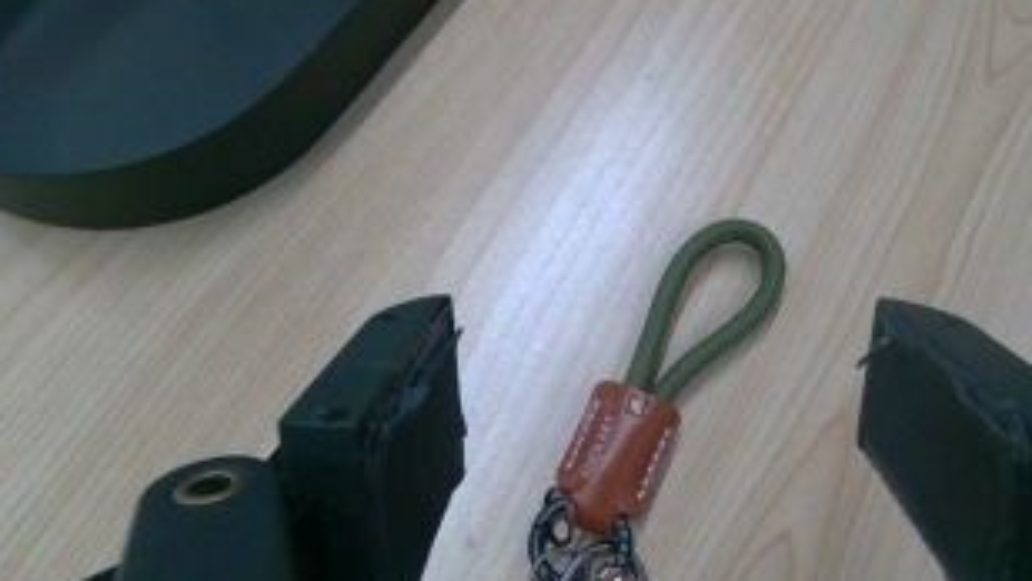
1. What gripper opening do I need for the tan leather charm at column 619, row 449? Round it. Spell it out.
Three centimetres
